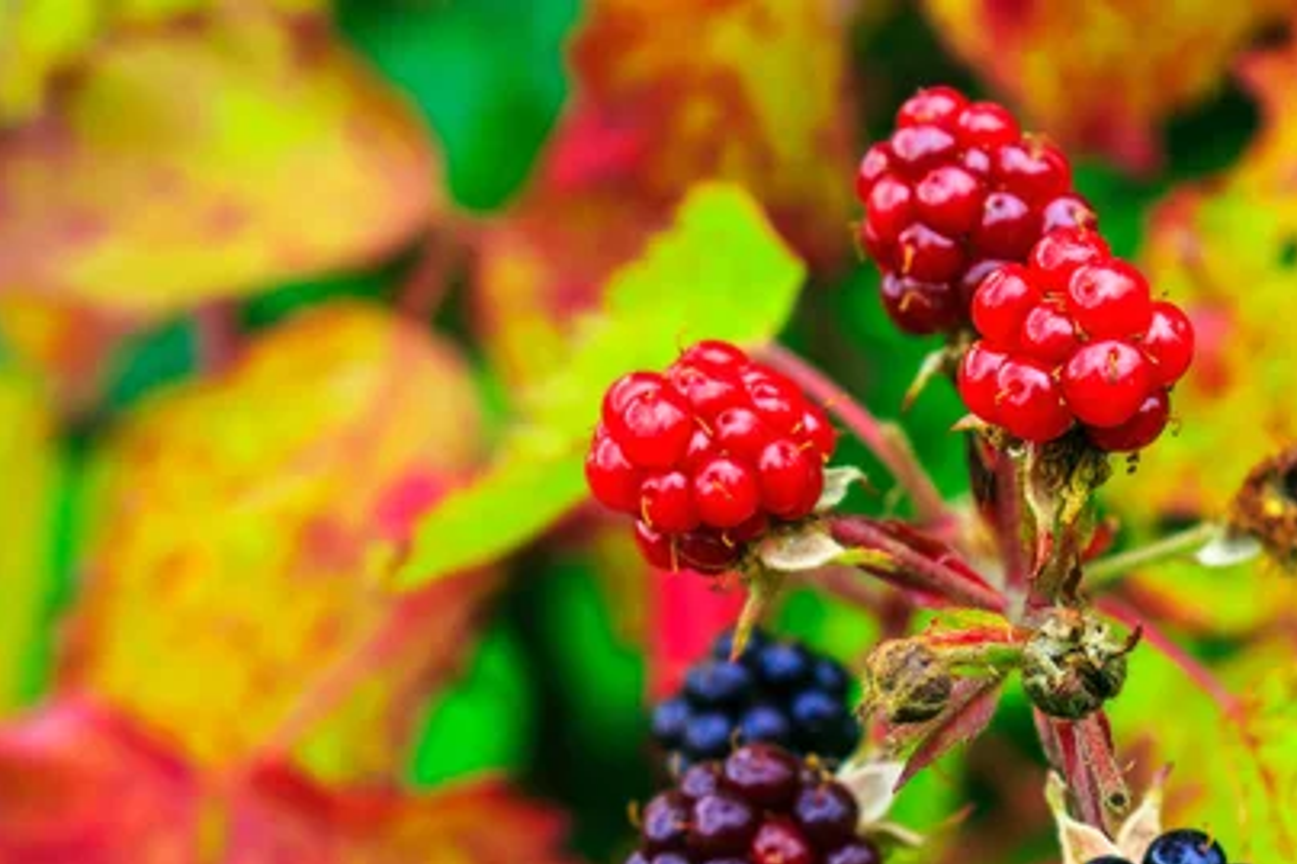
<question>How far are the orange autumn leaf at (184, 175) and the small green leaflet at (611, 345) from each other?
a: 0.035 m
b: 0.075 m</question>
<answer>b</answer>
